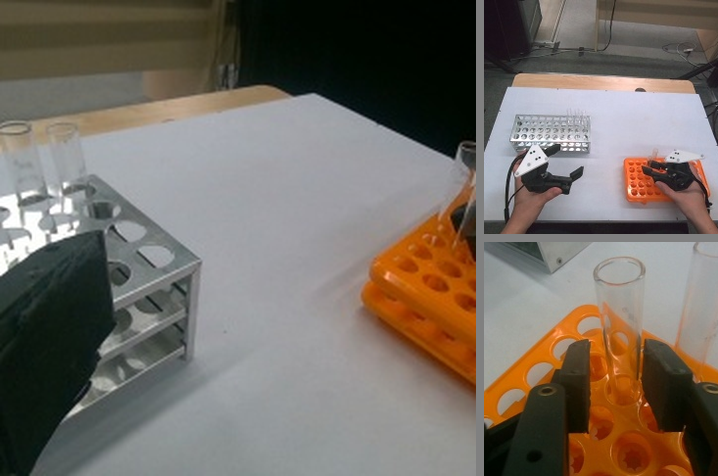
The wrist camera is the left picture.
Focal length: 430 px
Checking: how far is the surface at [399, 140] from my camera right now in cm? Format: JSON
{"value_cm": 58}
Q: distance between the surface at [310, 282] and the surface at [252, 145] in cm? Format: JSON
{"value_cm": 23}
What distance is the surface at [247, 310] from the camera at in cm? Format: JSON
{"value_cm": 29}
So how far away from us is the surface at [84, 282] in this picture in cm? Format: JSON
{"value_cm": 8}
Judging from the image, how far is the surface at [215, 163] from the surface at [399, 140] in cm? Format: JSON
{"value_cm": 28}
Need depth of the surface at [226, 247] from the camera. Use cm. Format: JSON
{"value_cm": 35}
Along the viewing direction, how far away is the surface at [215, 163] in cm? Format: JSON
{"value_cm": 46}
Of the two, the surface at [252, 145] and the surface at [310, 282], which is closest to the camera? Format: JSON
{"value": "surface at [310, 282]"}
